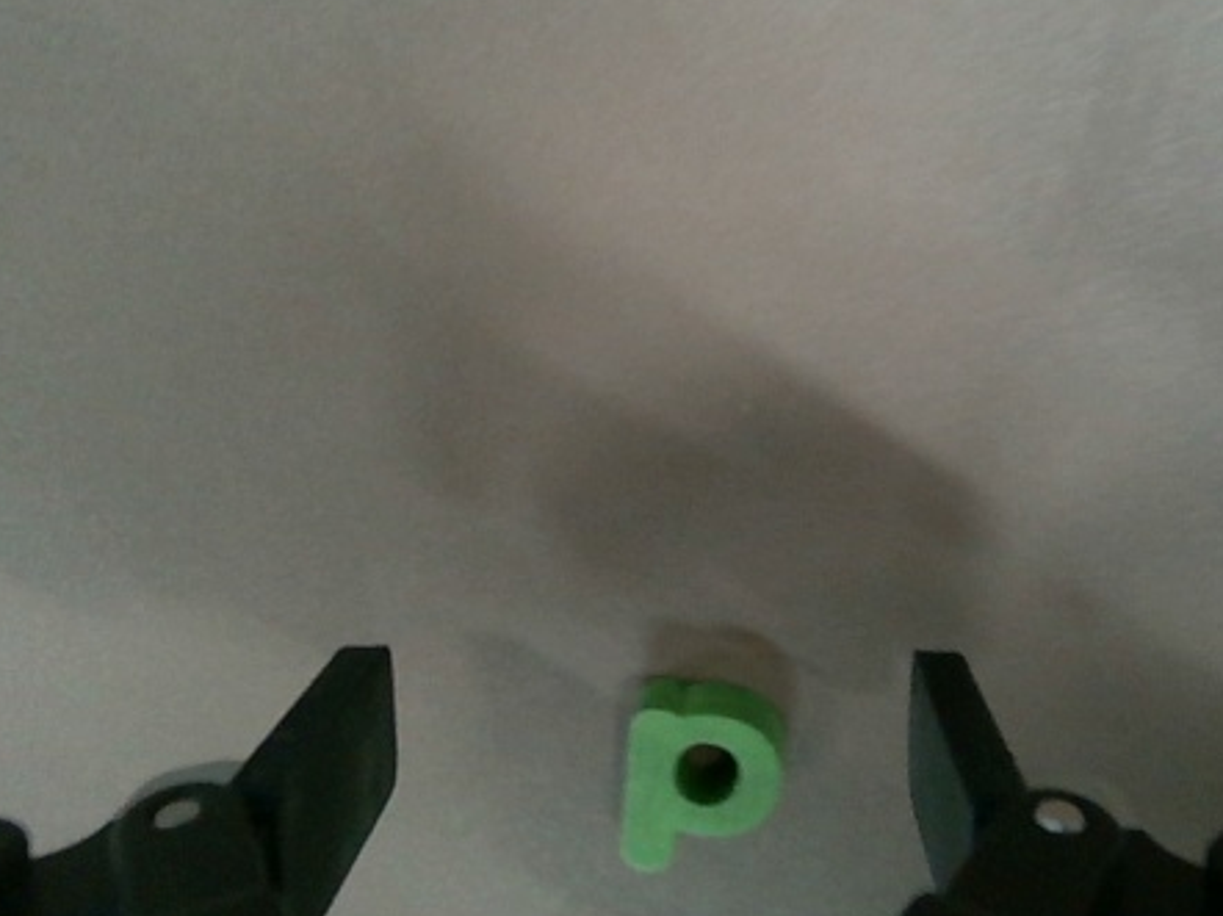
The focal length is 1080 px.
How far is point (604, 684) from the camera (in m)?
0.168
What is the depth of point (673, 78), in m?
0.139
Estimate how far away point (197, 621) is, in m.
0.170
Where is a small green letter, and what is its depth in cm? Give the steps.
Position in the image: (704, 740)
Edge pixels: (699, 833), (711, 681)
Apparent span = √((711 − 699)² + (833 − 681)²) = 152 px
True span ≈ 2.4 cm
Depth = focal length × true span / apparent span = 1080 × 2.4 / 152 = 17.1 cm
